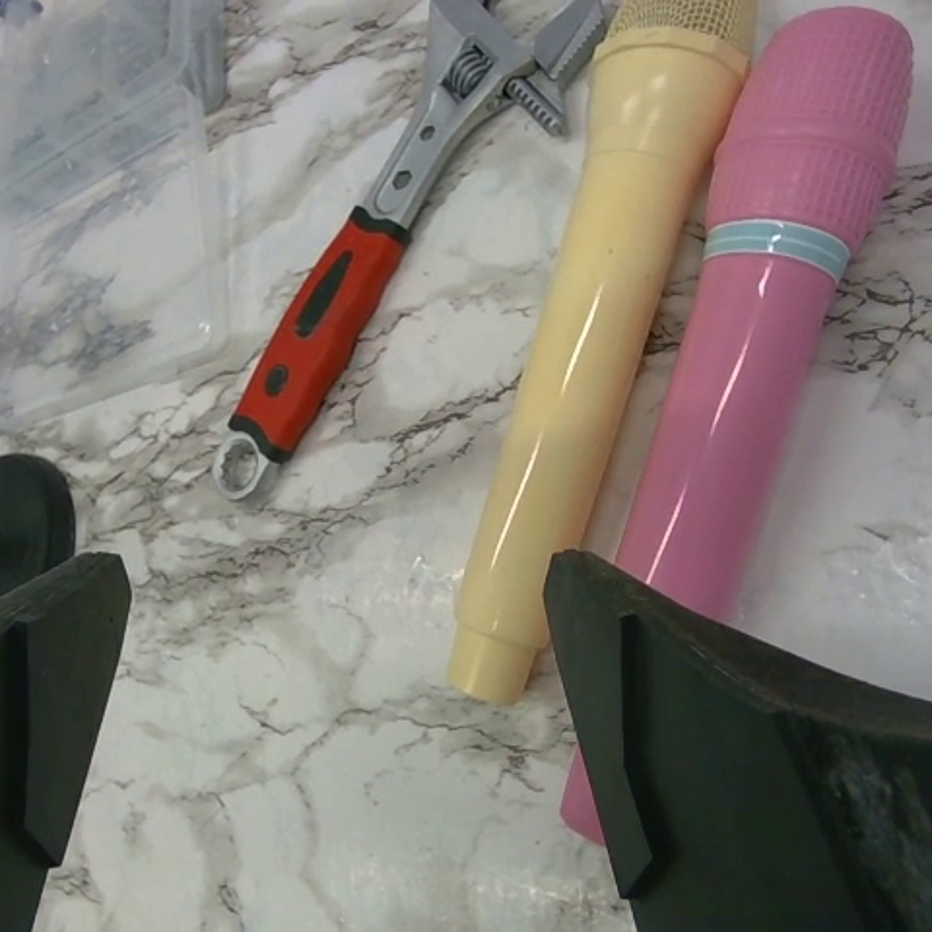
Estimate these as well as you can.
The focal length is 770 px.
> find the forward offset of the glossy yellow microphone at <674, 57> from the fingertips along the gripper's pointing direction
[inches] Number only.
6
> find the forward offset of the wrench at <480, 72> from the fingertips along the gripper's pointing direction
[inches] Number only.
9
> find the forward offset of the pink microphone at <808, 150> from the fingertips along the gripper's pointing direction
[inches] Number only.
4
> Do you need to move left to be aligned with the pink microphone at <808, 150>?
nope
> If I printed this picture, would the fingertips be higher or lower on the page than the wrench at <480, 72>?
lower
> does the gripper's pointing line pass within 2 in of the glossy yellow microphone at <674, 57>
nope
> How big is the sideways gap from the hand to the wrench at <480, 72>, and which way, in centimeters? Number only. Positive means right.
5
